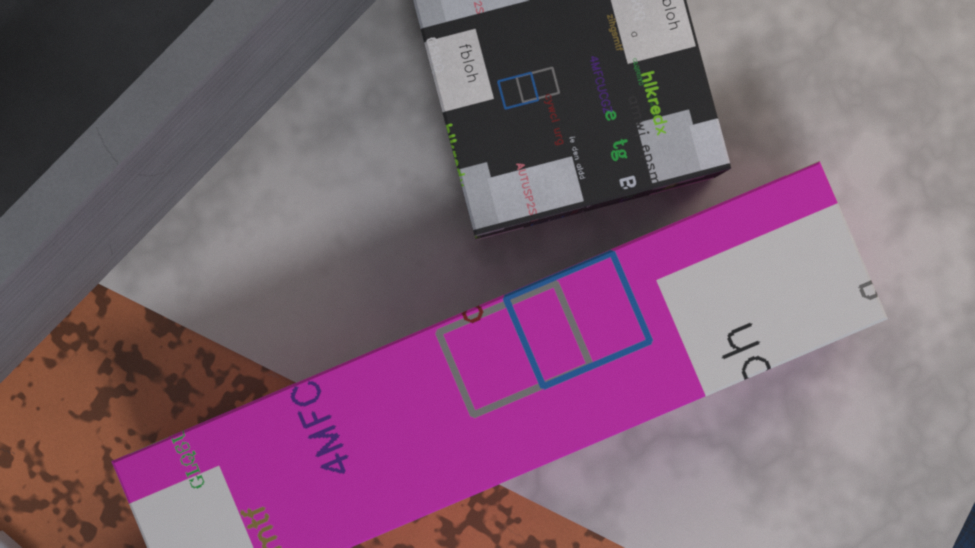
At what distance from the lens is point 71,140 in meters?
0.395

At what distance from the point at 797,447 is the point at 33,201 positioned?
224 millimetres

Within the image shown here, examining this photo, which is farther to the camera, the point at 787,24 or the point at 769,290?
the point at 787,24

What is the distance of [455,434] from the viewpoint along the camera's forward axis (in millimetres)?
360

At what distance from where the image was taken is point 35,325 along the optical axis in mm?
377

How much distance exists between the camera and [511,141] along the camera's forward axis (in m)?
0.370

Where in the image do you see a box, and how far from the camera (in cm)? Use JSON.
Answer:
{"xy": [515, 380], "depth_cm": 36.0}

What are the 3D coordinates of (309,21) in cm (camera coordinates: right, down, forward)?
(-4.7, -6.7, 35.9)

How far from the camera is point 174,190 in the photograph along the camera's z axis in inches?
15.12

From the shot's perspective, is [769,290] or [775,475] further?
[775,475]

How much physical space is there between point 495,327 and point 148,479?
0.101 metres

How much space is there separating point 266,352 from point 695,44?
0.152 m

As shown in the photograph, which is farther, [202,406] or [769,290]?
[202,406]

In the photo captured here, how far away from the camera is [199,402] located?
39.7 centimetres

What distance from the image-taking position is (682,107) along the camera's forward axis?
0.370 meters

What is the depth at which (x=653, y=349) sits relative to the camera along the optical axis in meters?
0.360

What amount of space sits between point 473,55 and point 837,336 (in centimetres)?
12.5

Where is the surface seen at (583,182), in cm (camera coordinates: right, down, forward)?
(2.6, -2.5, 37.0)
